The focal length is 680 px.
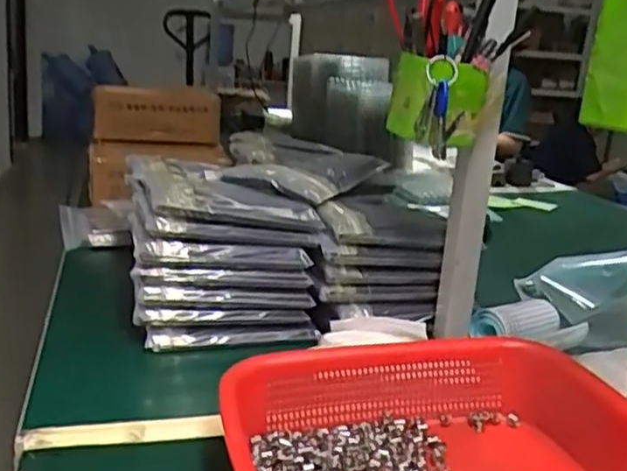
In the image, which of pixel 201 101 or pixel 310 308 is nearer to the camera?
pixel 310 308

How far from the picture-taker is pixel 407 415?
1.926 feet

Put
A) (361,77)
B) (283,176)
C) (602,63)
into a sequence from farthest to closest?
(361,77), (283,176), (602,63)

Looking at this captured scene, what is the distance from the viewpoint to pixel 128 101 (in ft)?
4.999

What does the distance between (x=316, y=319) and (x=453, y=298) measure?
16.3 cm

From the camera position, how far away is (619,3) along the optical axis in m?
0.407

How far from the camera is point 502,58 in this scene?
68.4 centimetres

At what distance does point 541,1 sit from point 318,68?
1577mm

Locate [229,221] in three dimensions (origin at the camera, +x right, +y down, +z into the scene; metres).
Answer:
(-0.092, -0.015, 0.748)

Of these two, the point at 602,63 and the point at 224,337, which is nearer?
the point at 602,63

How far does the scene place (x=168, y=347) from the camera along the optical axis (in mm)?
730

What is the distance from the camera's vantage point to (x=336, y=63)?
2.185 meters

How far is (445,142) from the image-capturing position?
26.06 inches

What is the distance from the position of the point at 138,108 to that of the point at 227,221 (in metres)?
0.887

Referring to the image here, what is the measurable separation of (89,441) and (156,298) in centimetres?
19.9

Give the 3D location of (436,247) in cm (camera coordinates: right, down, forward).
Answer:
(14.1, 1.4, 78.5)

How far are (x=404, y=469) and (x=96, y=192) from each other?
105.4 centimetres

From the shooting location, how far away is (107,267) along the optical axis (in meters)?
1.114

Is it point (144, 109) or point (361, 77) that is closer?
point (144, 109)

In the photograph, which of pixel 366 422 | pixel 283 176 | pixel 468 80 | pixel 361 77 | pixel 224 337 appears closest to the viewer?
pixel 366 422

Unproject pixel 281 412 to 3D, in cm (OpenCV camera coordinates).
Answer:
(-2.6, 14.3, 55.6)

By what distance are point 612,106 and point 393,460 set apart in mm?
294

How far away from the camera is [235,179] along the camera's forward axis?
0.857 m
